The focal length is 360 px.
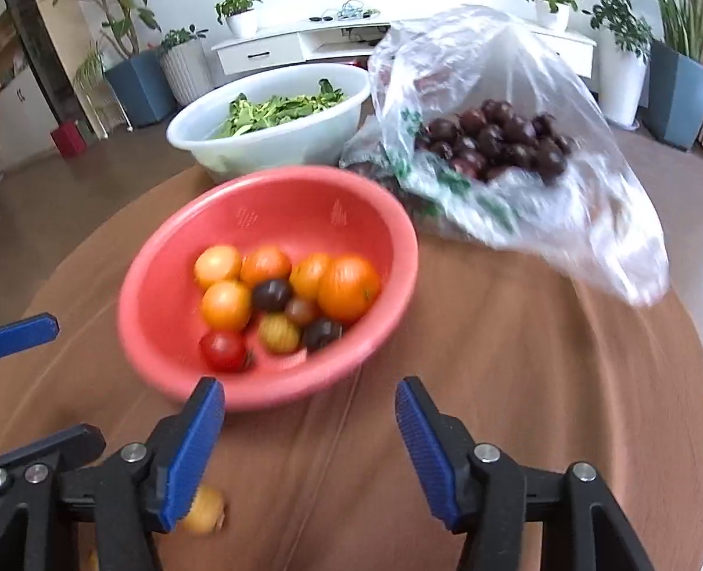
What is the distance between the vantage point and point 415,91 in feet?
0.87

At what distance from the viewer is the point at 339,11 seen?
63.84 inches

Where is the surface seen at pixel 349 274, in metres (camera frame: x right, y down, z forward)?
(-0.001, -0.006, 0.207)

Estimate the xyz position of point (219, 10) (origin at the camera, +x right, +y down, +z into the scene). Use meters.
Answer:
(-0.679, -1.559, 1.449)

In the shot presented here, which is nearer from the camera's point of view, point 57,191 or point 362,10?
point 362,10

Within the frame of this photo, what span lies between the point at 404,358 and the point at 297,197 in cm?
15.0

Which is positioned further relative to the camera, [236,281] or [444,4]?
[444,4]

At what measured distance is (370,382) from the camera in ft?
0.69

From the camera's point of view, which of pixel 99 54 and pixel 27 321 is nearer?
pixel 27 321

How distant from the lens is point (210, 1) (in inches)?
60.06

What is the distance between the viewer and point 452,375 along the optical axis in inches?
8.17

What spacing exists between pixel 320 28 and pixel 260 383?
190.1 cm

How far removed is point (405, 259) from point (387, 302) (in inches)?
1.23

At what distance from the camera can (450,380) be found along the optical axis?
0.20m

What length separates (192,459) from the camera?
7.6 cm

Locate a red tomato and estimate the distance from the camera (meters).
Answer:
(223, 350), 0.207 meters

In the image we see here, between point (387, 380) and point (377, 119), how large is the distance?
204mm

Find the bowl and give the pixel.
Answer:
(308, 384)

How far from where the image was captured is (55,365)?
240 mm
